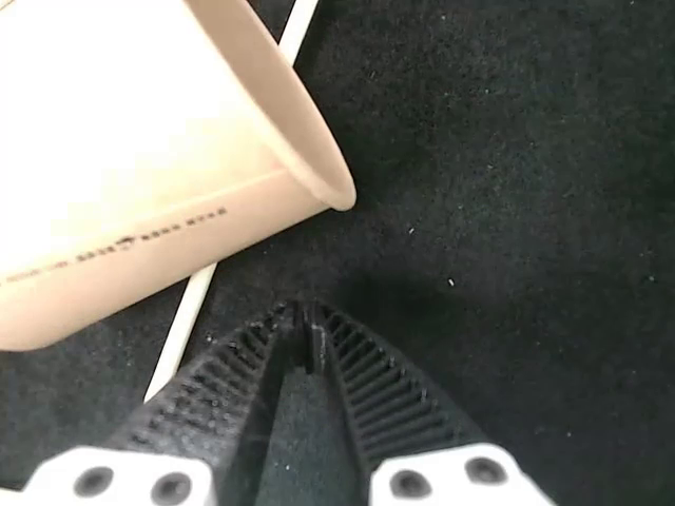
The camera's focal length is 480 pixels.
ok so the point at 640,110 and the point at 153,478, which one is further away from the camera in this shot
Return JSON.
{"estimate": "point at 640,110"}
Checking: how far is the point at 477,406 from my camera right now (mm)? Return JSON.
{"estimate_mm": 160}
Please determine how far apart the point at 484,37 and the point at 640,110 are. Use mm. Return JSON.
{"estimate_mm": 55}
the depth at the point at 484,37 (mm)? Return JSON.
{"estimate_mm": 161}
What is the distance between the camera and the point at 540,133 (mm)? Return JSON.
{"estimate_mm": 158}
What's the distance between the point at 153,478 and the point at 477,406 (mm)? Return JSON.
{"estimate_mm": 116}
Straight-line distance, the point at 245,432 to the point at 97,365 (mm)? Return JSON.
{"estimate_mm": 101}
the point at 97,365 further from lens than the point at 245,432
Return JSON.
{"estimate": true}
